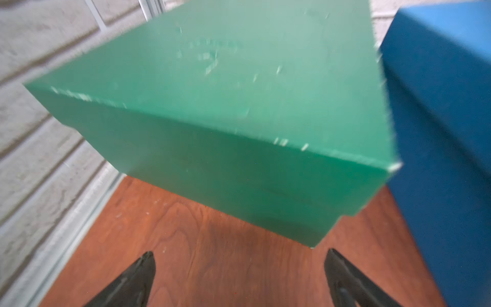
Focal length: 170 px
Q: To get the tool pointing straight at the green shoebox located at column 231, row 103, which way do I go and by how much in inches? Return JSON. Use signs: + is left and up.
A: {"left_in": 0.2, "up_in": 2.7}
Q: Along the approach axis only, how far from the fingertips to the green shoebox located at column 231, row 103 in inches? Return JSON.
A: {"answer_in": 1.3}
